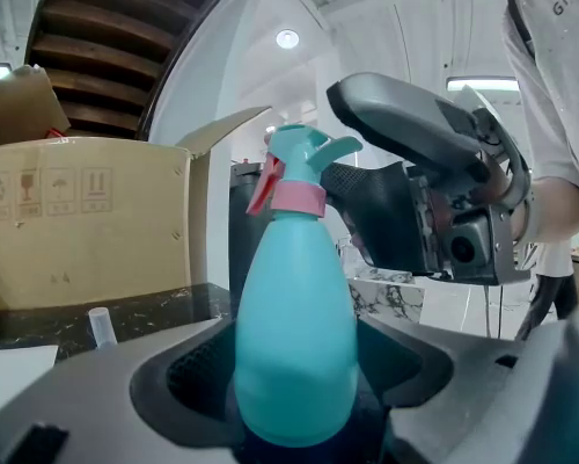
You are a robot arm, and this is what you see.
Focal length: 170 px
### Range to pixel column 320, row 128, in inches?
Looks like 50.1 in.

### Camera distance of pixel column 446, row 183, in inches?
It's about 3.6 in away.

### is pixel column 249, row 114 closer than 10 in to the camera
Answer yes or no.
no

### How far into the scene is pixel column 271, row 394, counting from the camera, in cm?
About 6.1 cm from the camera.

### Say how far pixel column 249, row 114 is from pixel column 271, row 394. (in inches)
Just about 21.0 in.

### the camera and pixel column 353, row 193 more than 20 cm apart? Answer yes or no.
no

